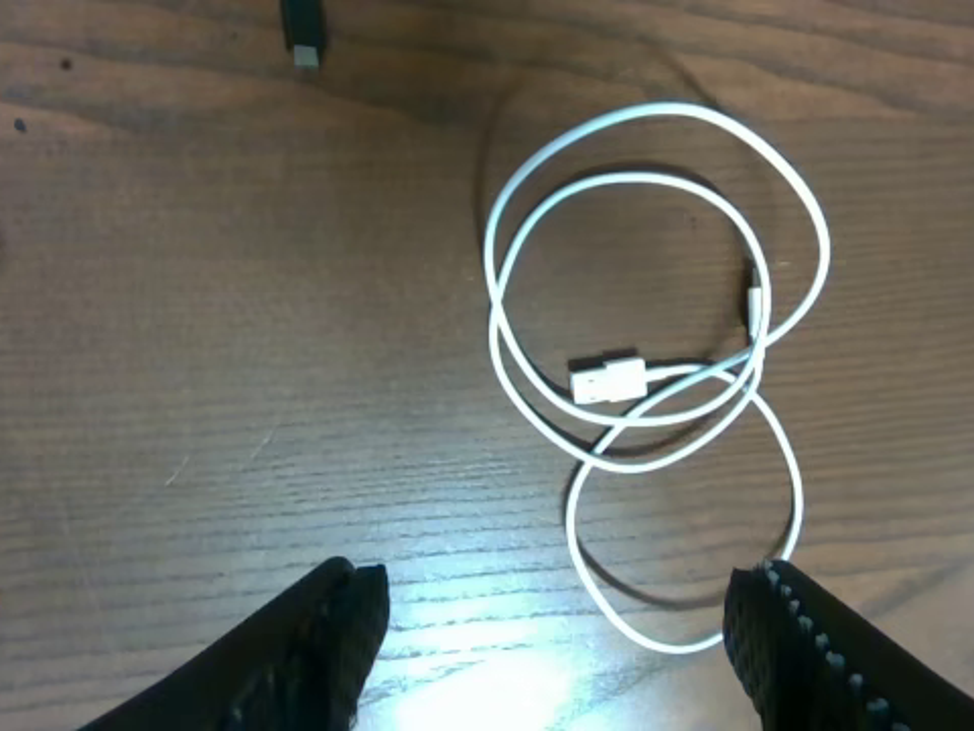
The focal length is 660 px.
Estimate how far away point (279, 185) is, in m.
0.203
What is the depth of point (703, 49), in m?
0.230
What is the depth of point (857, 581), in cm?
25.9
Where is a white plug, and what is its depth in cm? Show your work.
Pixel: (615, 382)
Edges: (571, 387), (645, 376)
Span in the image = √((645 − 571)² + (387 − 376)²) = 75 px
Actual span ≈ 2.6 cm
Depth = focal length × actual span ÷ span in the image = 660 × 2.6 ÷ 75 = 22.9 cm
